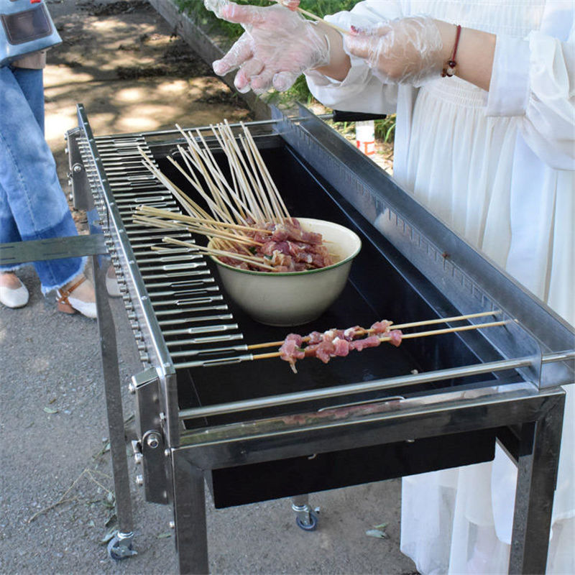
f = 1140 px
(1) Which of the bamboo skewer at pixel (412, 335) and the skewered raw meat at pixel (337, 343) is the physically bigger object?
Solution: bamboo skewer
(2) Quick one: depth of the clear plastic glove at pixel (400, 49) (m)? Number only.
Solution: 1.40
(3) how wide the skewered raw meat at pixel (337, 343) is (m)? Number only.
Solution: 0.03
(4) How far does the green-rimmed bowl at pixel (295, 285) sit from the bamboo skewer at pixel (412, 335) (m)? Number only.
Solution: 0.20
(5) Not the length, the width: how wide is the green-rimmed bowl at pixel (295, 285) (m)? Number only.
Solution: 0.16
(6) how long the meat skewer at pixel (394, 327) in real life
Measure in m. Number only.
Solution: 0.28
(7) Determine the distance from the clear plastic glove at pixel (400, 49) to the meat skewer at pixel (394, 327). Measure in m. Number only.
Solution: 0.37
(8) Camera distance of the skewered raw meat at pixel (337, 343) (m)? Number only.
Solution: 1.23
